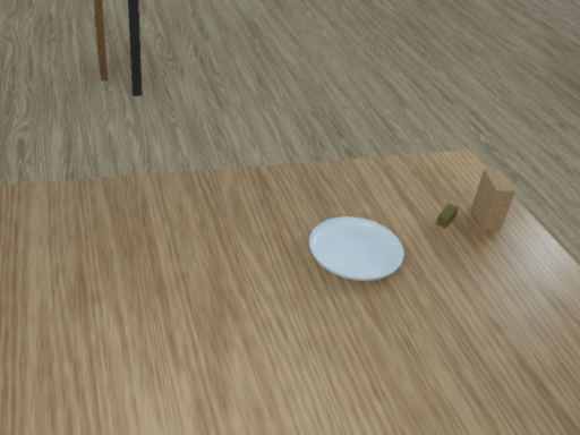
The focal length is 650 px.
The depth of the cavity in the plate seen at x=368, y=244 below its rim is 1.7 cm.
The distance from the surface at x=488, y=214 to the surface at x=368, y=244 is 23.3 cm.
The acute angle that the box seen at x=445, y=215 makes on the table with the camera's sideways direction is 57°.
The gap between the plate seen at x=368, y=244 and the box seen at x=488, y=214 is 18.3 cm.
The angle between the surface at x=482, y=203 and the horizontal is 90°.
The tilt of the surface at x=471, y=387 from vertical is 90°.
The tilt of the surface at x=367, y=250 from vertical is 90°.
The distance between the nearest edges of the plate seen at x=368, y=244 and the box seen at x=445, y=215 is 11.0 cm.
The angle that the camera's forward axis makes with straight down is 53°.
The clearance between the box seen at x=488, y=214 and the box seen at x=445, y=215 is 3.8 cm.
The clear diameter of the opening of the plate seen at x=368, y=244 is 15.6 cm.
